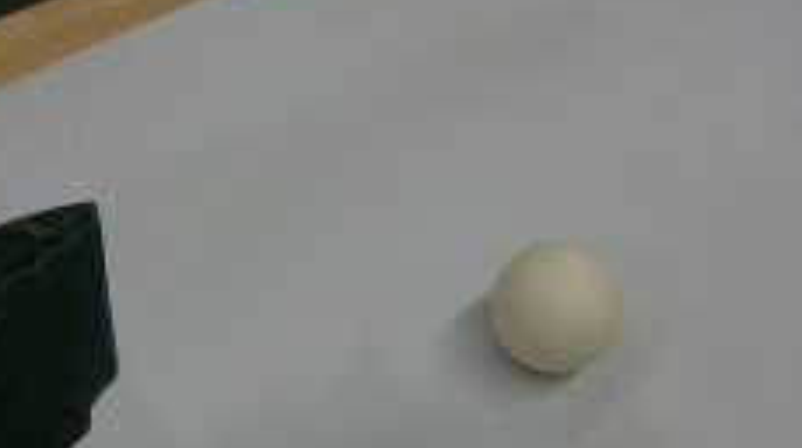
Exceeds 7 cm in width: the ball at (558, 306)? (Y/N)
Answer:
N.
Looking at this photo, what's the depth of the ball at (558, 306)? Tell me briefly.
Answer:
It's 22.1 cm away.
